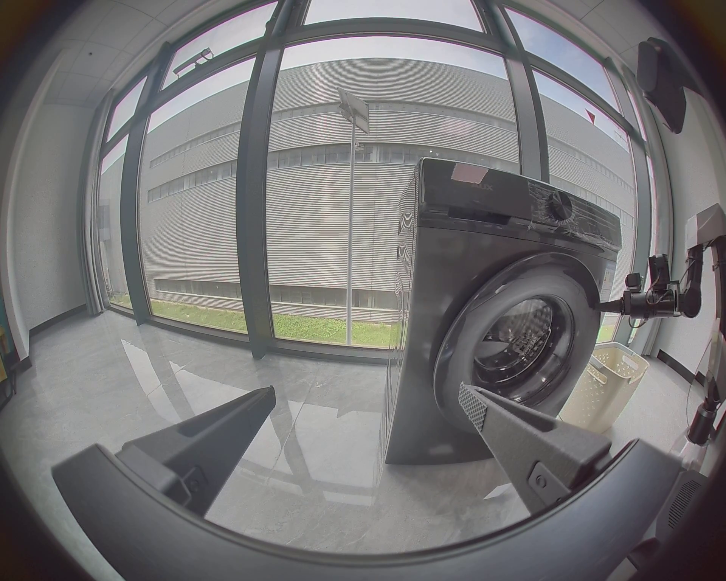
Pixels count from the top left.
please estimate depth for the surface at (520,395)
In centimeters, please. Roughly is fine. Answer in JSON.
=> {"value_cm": 40}
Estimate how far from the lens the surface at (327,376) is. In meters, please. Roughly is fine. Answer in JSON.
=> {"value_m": 0.96}
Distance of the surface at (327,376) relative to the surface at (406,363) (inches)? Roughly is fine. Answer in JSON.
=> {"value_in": 27}
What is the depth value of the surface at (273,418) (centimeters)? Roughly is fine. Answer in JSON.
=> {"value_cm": 67}
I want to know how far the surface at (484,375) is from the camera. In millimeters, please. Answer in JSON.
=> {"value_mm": 467}
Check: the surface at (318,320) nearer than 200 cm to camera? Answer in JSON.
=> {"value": true}
